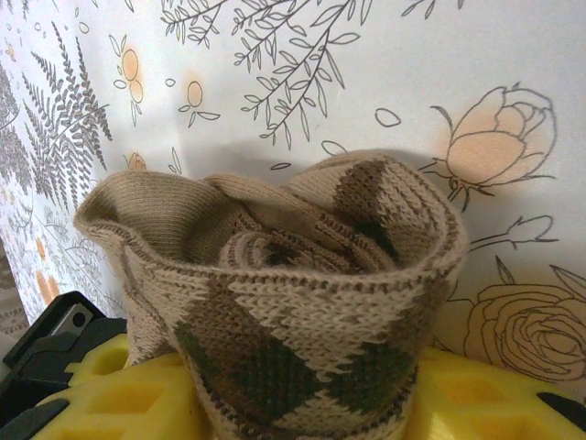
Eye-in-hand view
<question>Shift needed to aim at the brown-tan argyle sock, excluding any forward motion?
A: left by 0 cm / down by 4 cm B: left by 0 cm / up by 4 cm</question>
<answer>B</answer>
